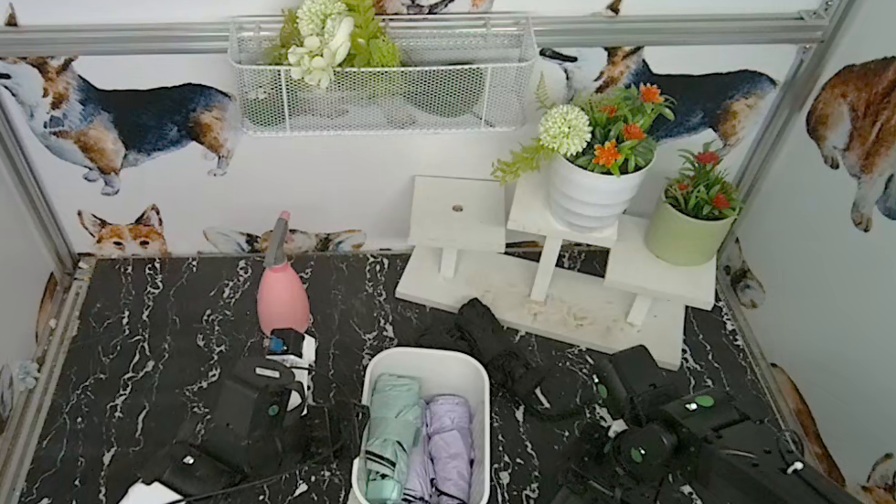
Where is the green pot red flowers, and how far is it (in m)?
(689, 219), 0.931 m
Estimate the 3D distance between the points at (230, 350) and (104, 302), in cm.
25.5
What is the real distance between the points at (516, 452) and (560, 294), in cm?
31.0
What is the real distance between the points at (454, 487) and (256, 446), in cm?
34.3
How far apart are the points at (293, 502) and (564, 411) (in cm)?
42.6
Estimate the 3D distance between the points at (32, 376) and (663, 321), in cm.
104.4
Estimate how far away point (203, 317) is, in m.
1.154
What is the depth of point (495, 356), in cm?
104.3
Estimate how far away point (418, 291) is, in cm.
117.3
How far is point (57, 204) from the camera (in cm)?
118.5
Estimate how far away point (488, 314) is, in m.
1.091
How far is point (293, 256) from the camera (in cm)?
125.6
